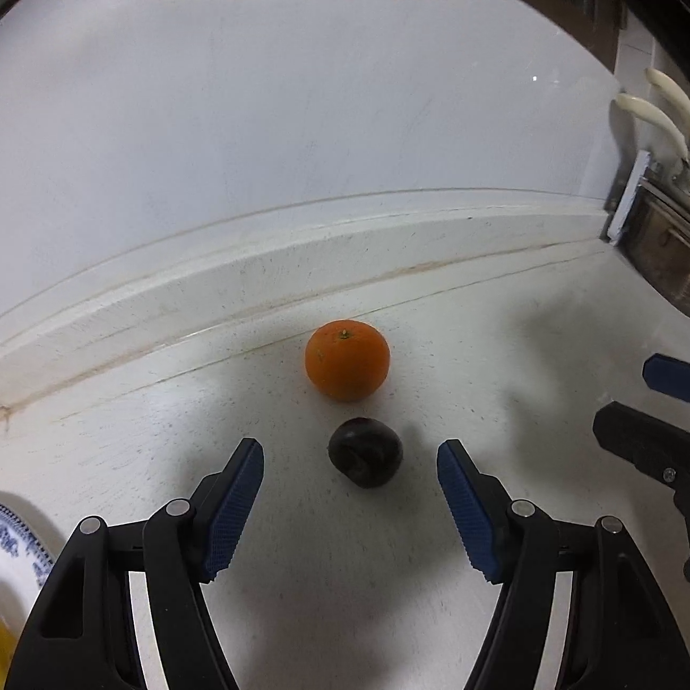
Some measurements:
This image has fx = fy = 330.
Relative to the camera, where is the small dark plum? Axes are x forward, y right, z up; units are centimetres.
Answer:
[12.3, 0.6, -3.9]
